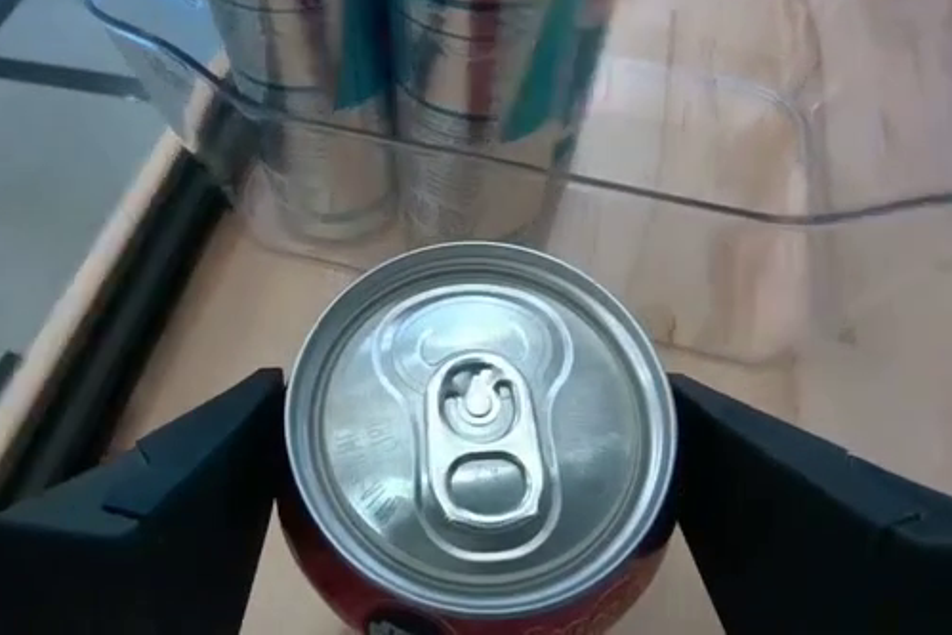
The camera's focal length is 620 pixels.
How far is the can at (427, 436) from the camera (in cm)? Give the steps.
Physical size ≈ 5.1 cm
Edges: (287, 435), (675, 440)
Apparent size = √((675 - 287)² + (440 - 435)²) = 388 px
Depth = focal length × physical size / apparent size = 620 × 5.1 / 388 = 8.1 cm
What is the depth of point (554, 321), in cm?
9.0
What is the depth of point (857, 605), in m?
0.062
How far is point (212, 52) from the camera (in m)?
0.185
